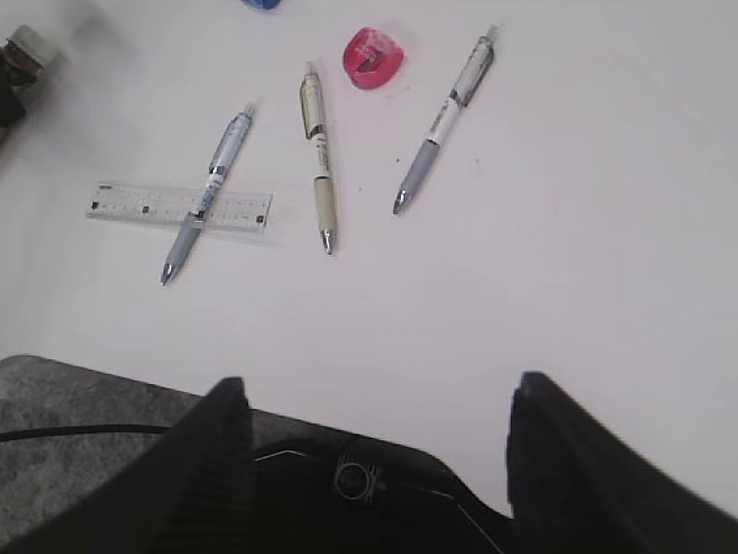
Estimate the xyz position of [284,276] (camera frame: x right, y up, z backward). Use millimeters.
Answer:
(-60, 1, -451)

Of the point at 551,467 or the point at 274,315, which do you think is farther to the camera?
the point at 274,315

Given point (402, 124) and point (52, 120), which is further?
point (52, 120)

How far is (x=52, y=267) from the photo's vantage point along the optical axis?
505 millimetres

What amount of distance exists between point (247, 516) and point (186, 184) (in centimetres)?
40.7

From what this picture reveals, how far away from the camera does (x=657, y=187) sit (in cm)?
39.5

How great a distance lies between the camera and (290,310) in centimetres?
44.4

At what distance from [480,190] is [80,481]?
3.956 feet

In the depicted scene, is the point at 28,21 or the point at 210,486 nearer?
the point at 210,486

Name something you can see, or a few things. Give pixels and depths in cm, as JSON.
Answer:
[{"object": "ruler", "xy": [145, 204], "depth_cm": 48.9}]

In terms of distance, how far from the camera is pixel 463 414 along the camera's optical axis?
1.309 ft

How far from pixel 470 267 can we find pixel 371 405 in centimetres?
11.0

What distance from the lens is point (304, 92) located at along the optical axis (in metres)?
0.468

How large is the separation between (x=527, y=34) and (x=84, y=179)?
356 mm

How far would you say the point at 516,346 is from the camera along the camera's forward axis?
39.8 centimetres

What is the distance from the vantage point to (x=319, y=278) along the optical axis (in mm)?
443

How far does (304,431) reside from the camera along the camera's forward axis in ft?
3.359

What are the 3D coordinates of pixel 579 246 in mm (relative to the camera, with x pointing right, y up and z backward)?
(132, 19, -401)
